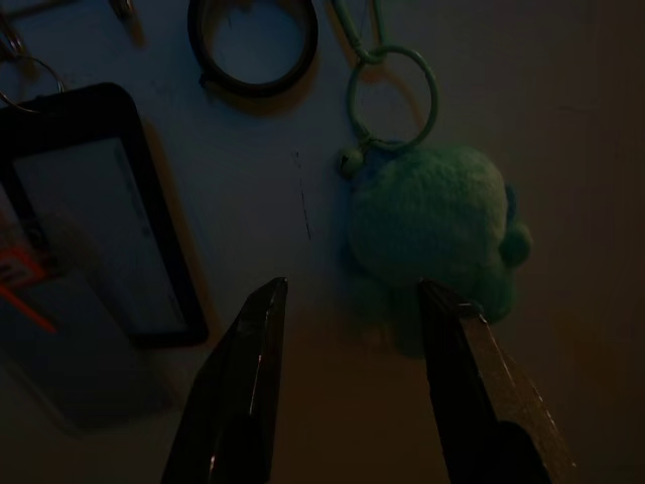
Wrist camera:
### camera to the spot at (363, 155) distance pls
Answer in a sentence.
The distance between the lens and the spot at (363, 155) is 0.178 meters.

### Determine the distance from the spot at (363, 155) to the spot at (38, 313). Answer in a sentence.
The spot at (363, 155) and the spot at (38, 313) sit about 0.165 meters from each other.

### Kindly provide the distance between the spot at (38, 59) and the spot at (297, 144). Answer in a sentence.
The spot at (297, 144) lies at a distance from the spot at (38, 59) of about 0.107 meters.

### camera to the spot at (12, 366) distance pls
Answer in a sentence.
From where the picture was taken, the spot at (12, 366) is about 0.194 meters away.

